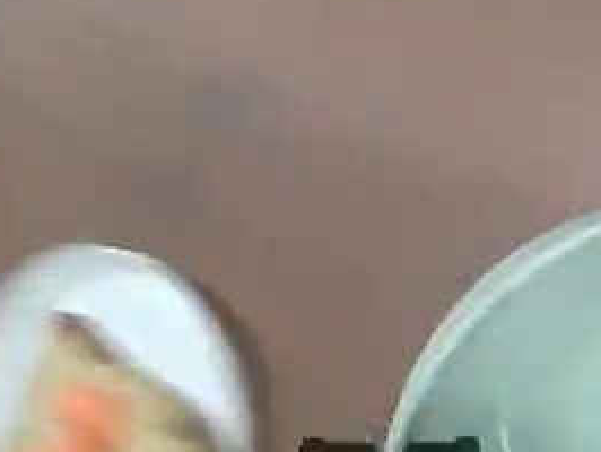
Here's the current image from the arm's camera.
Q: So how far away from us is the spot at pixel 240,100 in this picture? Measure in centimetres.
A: 41.7 centimetres
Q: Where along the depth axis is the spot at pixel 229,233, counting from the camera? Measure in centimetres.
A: 40.7 centimetres
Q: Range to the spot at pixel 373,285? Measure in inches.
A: 14.0 inches
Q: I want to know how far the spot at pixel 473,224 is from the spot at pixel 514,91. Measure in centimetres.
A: 5.4 centimetres
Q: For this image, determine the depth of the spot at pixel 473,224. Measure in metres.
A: 0.333 metres
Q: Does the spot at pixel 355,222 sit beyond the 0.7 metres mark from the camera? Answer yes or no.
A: no
